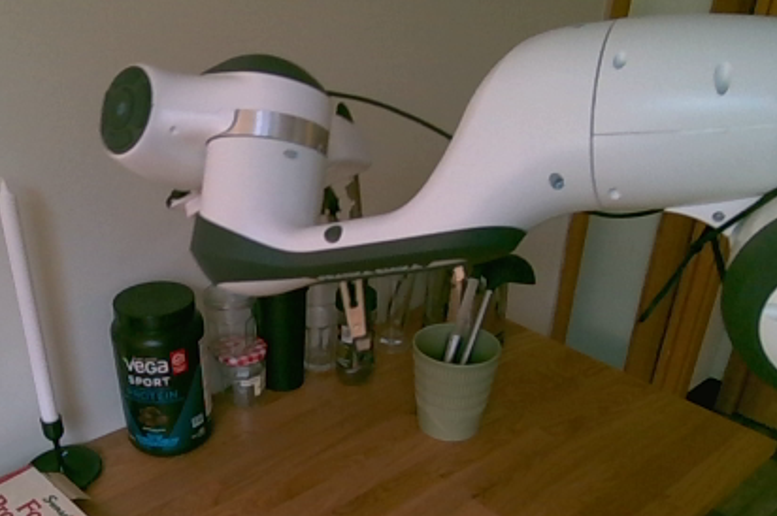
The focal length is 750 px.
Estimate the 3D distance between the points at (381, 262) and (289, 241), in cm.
7.3
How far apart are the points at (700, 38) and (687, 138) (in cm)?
5.2
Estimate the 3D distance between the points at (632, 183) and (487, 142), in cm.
8.6
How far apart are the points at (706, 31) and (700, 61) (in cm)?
2.1
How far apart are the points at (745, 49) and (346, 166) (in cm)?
36.8
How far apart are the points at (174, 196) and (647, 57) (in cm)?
47.1
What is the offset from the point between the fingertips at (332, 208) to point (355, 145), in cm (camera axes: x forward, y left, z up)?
-16.6, -1.1, 2.7
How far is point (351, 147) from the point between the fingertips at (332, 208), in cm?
17.3
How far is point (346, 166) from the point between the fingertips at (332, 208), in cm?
17.6
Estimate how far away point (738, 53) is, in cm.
38.2
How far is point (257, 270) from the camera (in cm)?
55.7
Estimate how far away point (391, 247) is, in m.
0.50
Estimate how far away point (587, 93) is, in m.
0.41
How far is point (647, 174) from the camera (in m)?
0.41
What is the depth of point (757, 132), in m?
0.38
